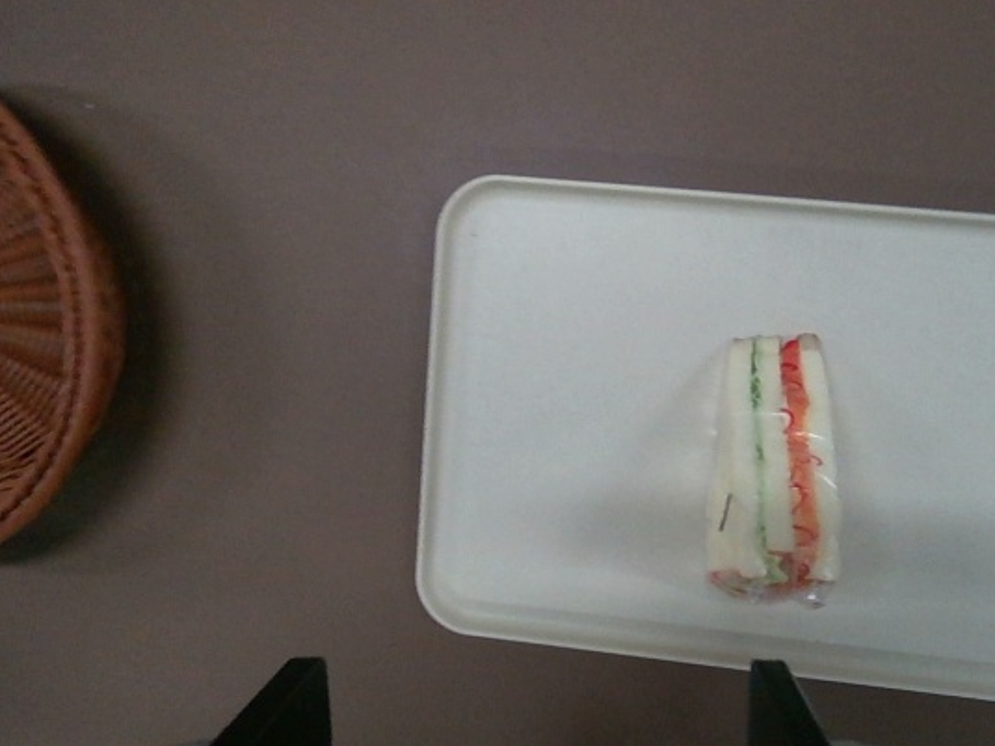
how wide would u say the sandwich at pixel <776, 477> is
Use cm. approx. 6.4 centimetres
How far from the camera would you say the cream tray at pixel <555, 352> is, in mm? approx. 408 millimetres
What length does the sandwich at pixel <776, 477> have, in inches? approx. 5.5 inches
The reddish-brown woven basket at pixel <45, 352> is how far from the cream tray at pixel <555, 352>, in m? approx. 0.302 metres
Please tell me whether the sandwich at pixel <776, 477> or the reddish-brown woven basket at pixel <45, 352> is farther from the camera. the reddish-brown woven basket
